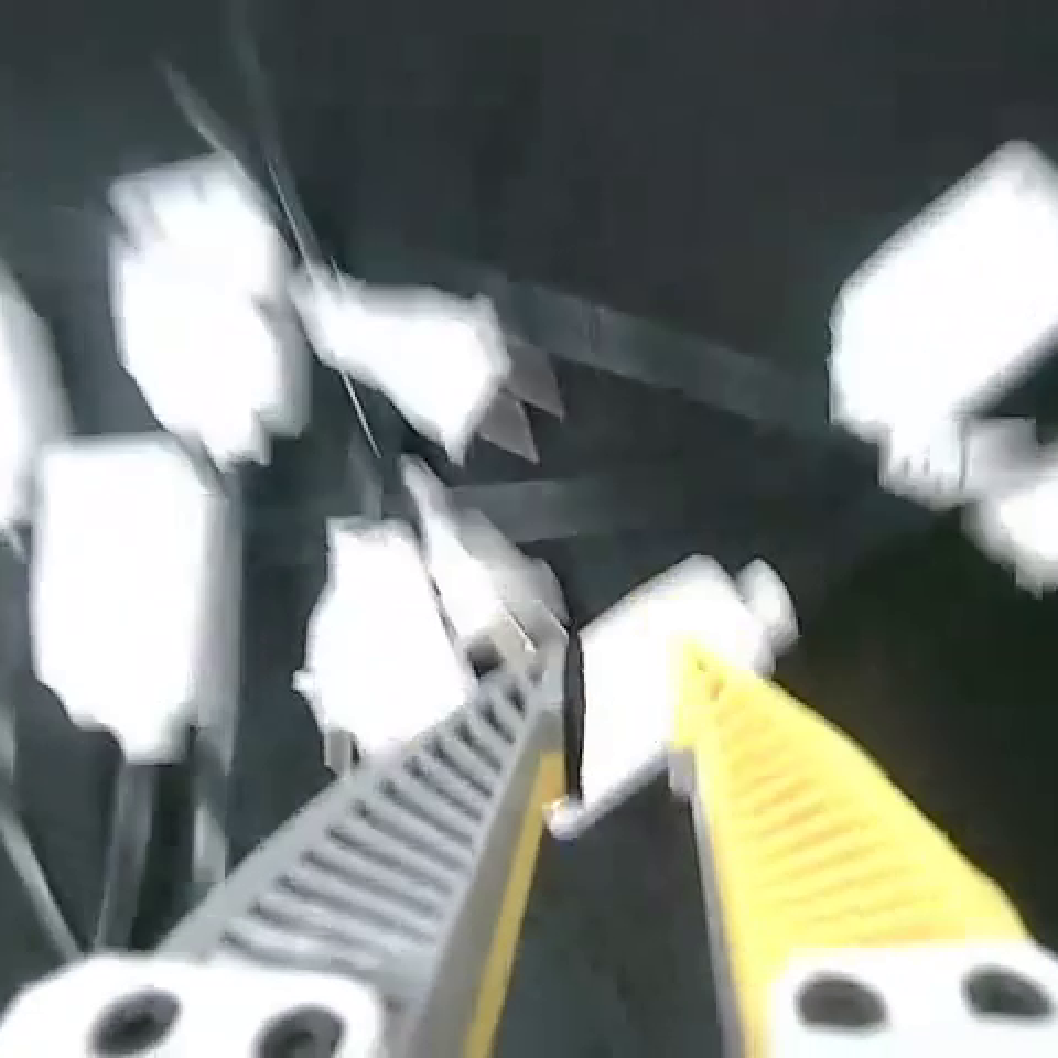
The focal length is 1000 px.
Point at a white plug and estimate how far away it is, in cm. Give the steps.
Position in the image: (131, 519)
Endpoints: (32, 590), (221, 603)
Apparent size = √((221 − 32)² + (603 − 590)²) = 189 px
Physical size ≈ 3.7 cm
Depth = focal length × physical size ÷ apparent size = 1000 × 3.7 ÷ 189 = 19.6 cm
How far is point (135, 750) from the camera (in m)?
0.20
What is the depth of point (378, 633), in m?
0.19
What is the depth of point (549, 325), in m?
0.21
